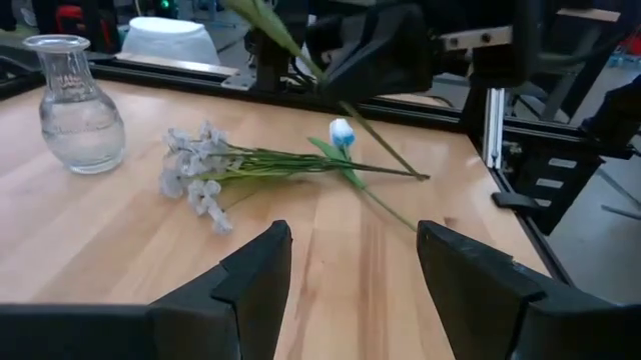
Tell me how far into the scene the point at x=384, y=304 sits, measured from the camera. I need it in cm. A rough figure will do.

roughly 26 cm

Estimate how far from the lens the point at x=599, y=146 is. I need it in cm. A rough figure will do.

roughly 56 cm

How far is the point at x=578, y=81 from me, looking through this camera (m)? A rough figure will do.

roughly 2.70 m

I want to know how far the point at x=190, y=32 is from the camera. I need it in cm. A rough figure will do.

roughly 207 cm

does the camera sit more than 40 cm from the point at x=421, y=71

no

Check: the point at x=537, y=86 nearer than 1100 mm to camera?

no

